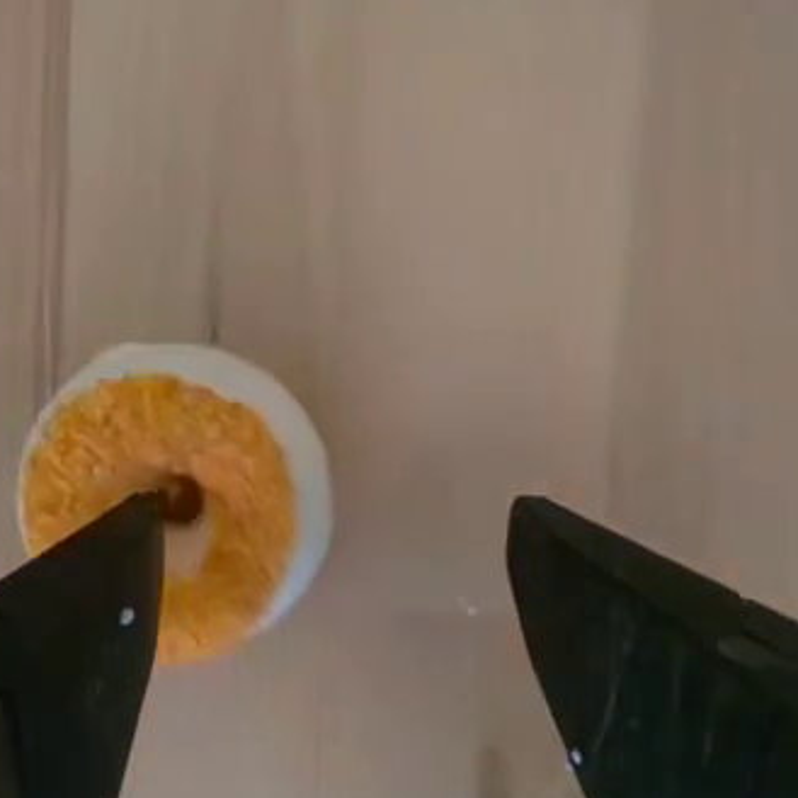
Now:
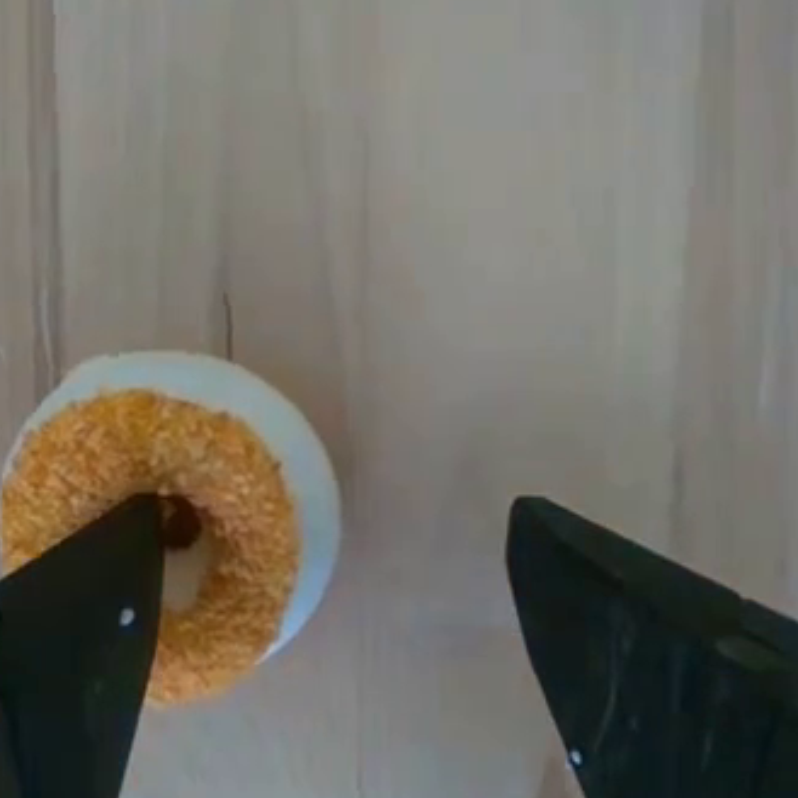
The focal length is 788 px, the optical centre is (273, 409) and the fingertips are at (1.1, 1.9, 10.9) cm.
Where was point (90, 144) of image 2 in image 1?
[96, 152]
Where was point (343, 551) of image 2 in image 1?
[334, 535]
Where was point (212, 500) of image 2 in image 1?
[221, 480]
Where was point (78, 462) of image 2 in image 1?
[104, 435]
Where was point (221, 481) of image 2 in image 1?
[231, 463]
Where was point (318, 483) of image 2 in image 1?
[315, 470]
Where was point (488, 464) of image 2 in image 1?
[454, 457]
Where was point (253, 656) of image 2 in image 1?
[246, 628]
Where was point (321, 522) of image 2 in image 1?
[316, 507]
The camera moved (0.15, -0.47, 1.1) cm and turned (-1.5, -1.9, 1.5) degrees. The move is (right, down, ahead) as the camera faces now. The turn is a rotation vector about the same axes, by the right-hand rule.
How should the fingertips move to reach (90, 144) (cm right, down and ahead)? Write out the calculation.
In image 1: (96, 152)
Lens distortion: small
Corrected for the turn = (96, 152) rotated by (1.5, 1.9, -1.5) degrees = (115, 135)
Disparity in x = 115 − 90 = 25 px
Pixels from centre = 115 − 273 = -158 px
Depth = (focal length × move right − pixels from centre × move ahead) ÷ disparity = (788 × 0.15 − (-158) × 1.1) ÷ 25 = (118.2 − (-173.8)) ÷ 25 = 292 ÷ 25 = 11.7 cm
Right of the camera = (x − centre x) × depth ÷ focal length = (90 − 273) × 11.7 ÷ 788 = -2.7 cm
Down from the camera = (y − centre y) × depth ÷ focal length = (144 − 409) × 11.7 ÷ 788 = -3.9 cm
Offset = (right, down, depth) − fingertips = (-2.7, -3.9, 11.7) − (1.1, 1.9, 10.9) = (-3.8, -5.8, 0.8) cm
If I closed now, would that point be between the fingertips? no
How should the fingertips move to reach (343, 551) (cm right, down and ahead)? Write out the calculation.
In image 1: (334, 535)
Lens distortion: small
Corrected for the turn = (334, 535) rotated by (1.5, 1.9, -1.5) degrees = (363, 512)
Disparity in y = 512 − 551 = -39 px
Pixels from centre = 512 − 409 = 103 px
Depth = (focal length × move down − pixels from centre × move ahead) ÷ disparity = (788 × (-0.47) − 103 × 1.1) ÷ (-39) = (-370.36 − 113.3) ÷ (-39) = -483.66 ÷ (-39) = 12.4 cm
Right of the camera = (x − centre x) × depth ÷ focal length = (343 − 273) × 12.4 ÷ 788 = 1.1 cm
Down from the camera = (y − centre y) × depth ÷ focal length = (551 − 409) × 12.4 ÷ 788 = 2.2 cm
Offset = (right, down, depth) − fingertips = (1.1, 2.2, 12.4) − (1.1, 1.9, 10.9) = (0.0, 0.3, 1.5) cm
If I closed now, would that point be between the fingertips? maybe
